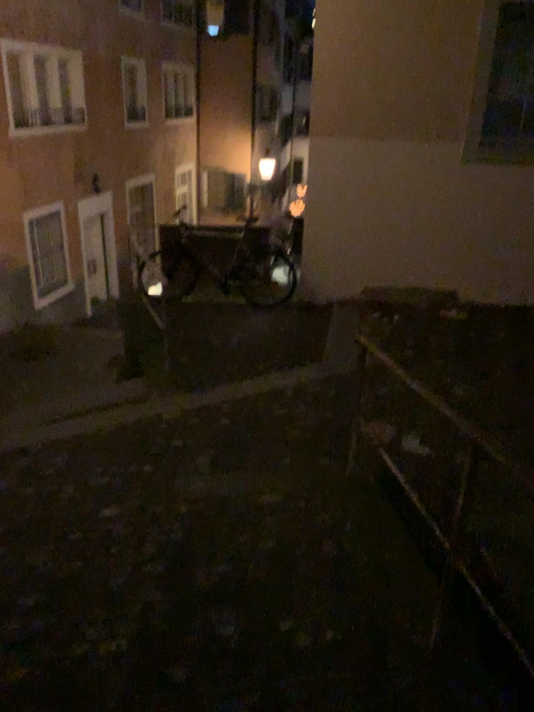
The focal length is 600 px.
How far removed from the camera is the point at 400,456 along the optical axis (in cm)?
379

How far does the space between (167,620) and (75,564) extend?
59cm

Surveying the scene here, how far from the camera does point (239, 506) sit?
2.88 m

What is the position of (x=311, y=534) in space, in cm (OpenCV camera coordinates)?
(20, 80, 257)

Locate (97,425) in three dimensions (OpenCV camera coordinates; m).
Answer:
(-1.16, 0.53, 4.11)

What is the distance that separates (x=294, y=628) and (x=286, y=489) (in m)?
1.15

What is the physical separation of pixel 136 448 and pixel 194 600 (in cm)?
169

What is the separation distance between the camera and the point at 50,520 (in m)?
2.80

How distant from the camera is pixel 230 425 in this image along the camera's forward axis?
4.04 meters

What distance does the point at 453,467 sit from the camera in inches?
142

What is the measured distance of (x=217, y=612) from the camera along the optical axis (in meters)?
2.05

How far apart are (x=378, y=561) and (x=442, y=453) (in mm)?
1559

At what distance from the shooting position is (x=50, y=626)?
79.0 inches

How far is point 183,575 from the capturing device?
229cm

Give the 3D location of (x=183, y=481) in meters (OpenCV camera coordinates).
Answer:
(-0.45, 0.72, 3.23)

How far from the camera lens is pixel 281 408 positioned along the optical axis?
4305 millimetres
